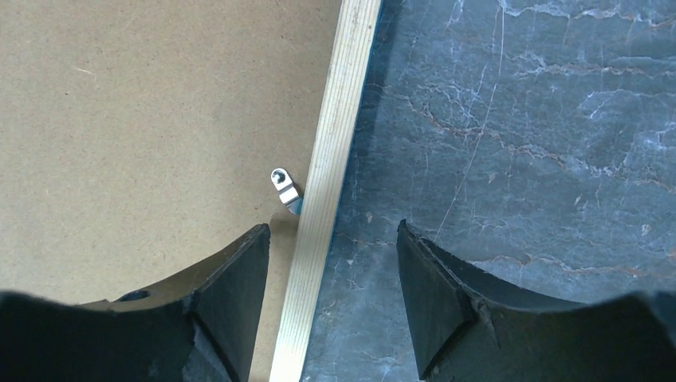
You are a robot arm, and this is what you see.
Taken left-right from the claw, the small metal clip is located 20 mm to the left.
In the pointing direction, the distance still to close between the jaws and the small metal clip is 17 mm.
